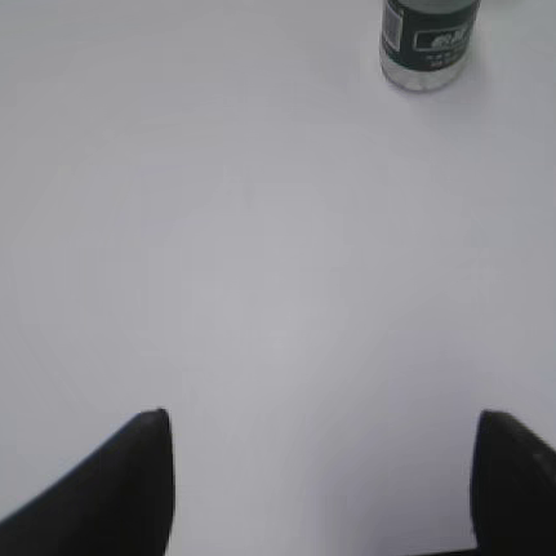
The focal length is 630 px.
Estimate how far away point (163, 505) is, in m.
0.113
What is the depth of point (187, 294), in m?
0.401
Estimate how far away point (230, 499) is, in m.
0.359
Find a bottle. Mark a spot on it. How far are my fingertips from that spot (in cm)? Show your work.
Where the fingertips would meet: at (317, 453), depth ≈ 12.0 cm
Bottle: at (425, 41), depth ≈ 39.1 cm
Forward = object depth - fingertip depth = 39.1 - 12.0 = 27.1 cm
Right of the fingertips ≈ 7.1 cm
Down from the fingertips ≈ -18.2 cm
Total distance = √(forward² + right² + down²) = √(27.1² + 7.1² + (-18.2)²) = 33.4 cm
